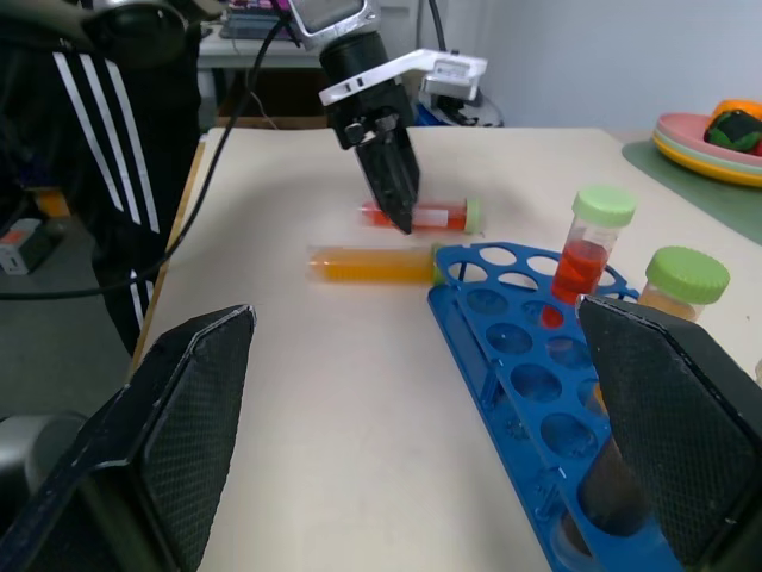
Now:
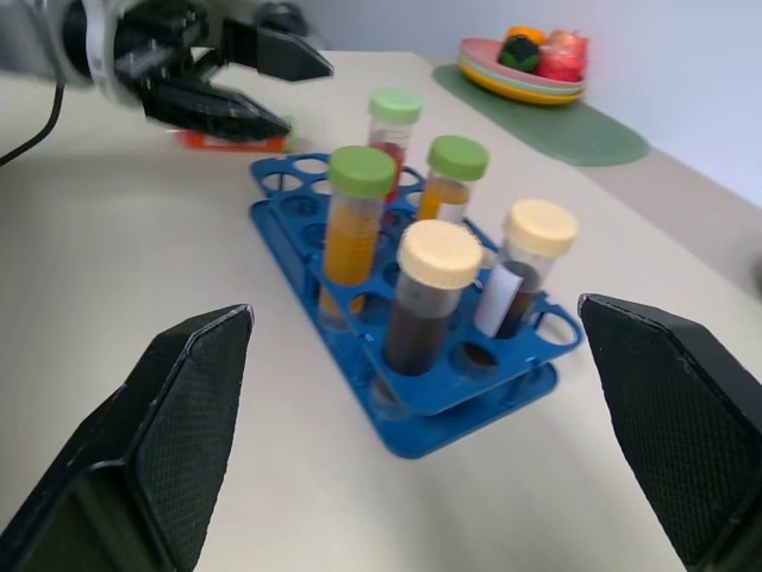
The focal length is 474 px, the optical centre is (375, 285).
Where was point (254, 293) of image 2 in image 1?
[428, 387]
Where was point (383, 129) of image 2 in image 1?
[585, 227]
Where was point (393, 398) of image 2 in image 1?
[584, 549]
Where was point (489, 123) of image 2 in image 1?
[692, 208]
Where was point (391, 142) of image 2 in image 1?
[593, 242]
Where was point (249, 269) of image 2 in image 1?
[424, 359]
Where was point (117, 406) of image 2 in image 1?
on the gripper
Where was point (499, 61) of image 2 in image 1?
[706, 139]
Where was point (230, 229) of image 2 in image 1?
[408, 313]
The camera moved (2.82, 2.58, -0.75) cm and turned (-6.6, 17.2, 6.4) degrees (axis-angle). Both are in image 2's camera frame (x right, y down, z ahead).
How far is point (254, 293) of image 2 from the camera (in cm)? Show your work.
Match in image 1: (428, 387)
Lens distortion: small
Corrected for the turn = (428, 387) rotated by (6.6, -17.2, -6.4) degrees = (293, 333)
Disparity in y = 333 - 293 = 40 px
Pixels from centre = 333 - 285 = 48 px
Depth = (focal length * move down - pixels from centre * move ahead) / disparity = (474 * 2.58 - 48 * (-0.75)) / 40 = (1222.92 - (-36)) / 40 = 1258.92 / 40 = 31.5 cm
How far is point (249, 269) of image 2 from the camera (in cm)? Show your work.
Match in image 1: (424, 359)
Lens distortion: small
Corrected for the turn = (424, 359) rotated by (6.6, -17.2, -6.4) degrees = (286, 306)
Disparity in x = 286 - 249 = 37 px
Pixels from centre = 286 - 375 = -89 px
Depth = (focal length * move right - pixels from centre * move ahead) / disparity = (474 * 2.82 - (-89) * (-0.75)) / 37 = (1336.68 - 66.75) / 37 = 1269.93 / 37 = 34.3 cm
